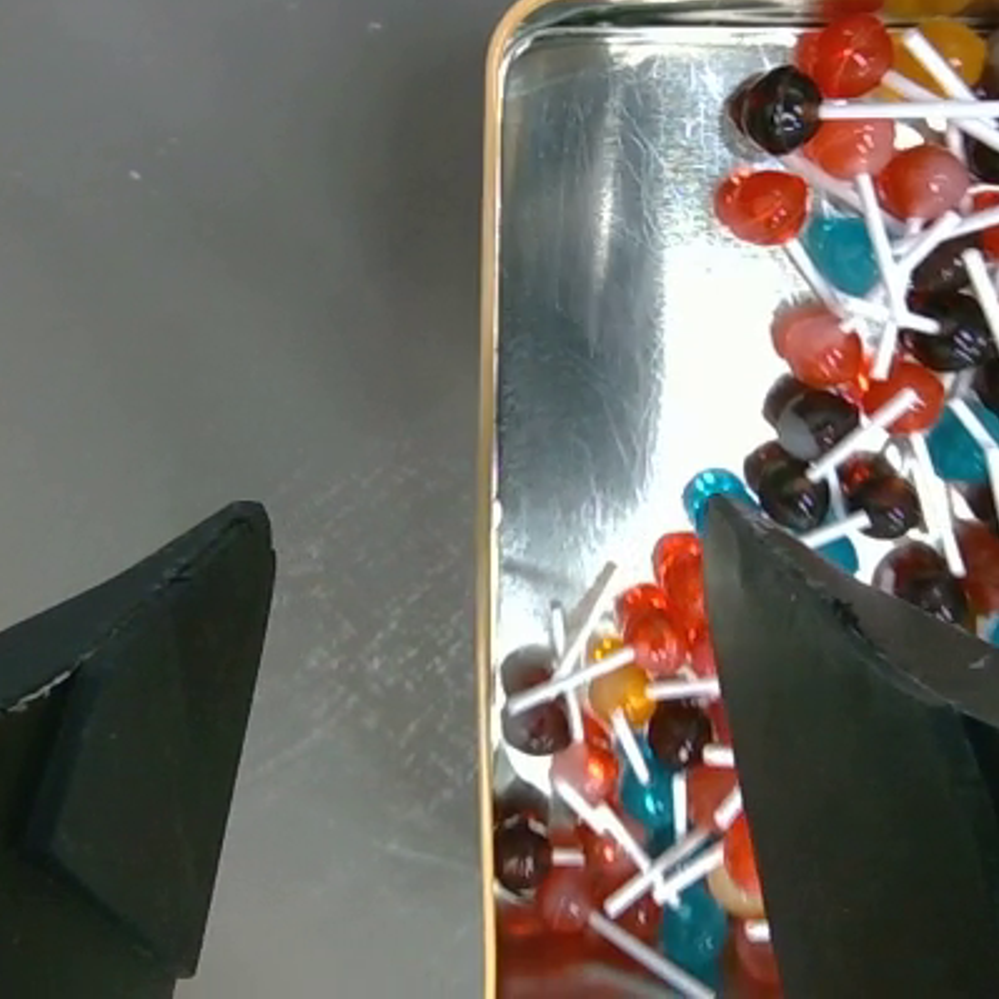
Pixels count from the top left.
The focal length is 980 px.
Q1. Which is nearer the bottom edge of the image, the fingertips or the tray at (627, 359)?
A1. the fingertips

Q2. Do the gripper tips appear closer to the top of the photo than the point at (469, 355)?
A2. no

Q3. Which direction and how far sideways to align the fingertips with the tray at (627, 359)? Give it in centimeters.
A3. 2.9 cm right

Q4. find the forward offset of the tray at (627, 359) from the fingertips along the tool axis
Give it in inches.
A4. 2.0 in

